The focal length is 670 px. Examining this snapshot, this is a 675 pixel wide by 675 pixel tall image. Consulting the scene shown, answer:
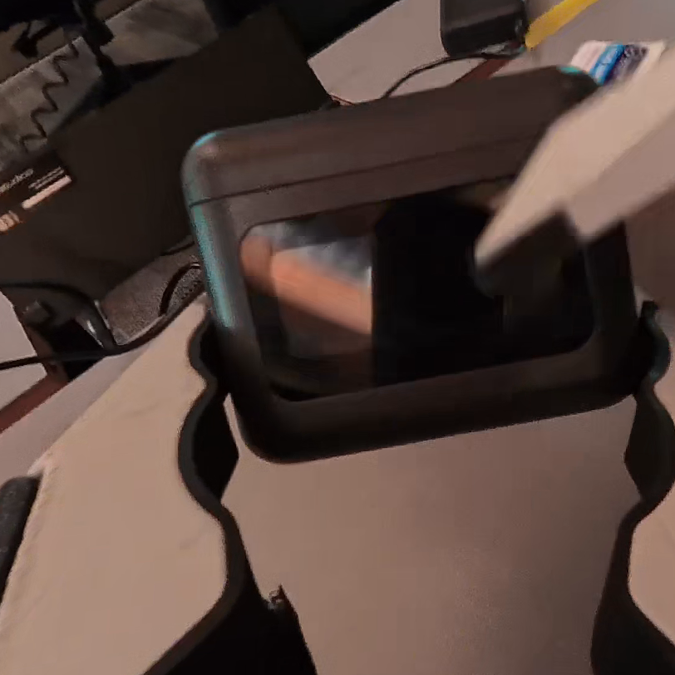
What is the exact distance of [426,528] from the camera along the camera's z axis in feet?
0.76

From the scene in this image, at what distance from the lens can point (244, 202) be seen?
0.12m

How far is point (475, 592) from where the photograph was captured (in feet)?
0.69

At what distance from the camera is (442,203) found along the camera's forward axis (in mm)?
110

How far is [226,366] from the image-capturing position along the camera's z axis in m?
0.12

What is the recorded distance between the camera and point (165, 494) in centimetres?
8.7
